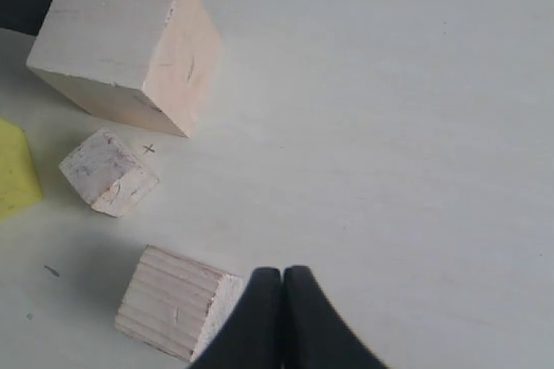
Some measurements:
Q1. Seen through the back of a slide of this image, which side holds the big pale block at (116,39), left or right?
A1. Right

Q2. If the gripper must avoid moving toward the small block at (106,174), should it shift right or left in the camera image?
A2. Right

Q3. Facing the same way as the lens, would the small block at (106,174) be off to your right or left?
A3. Left

